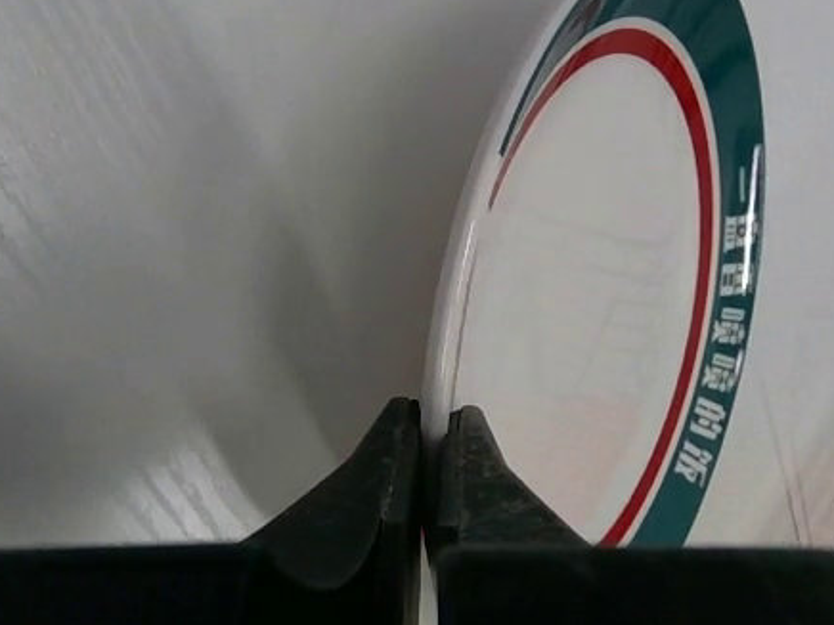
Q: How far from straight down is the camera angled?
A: 40°
